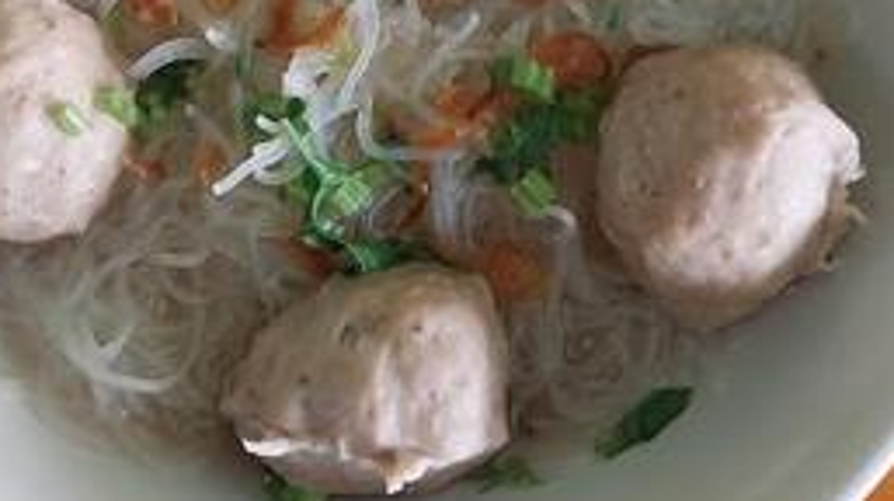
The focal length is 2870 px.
The estimated depth of the meatball at (377,384) from the camera is 15.5 inches.
The spot at pixel (544,318) has a depth from the camera of 16.8 inches.
The depth of the spot at pixel (805,182) is 15.8 inches.
The camera depth at the spot at pixel (742,499) is 15.6 inches.
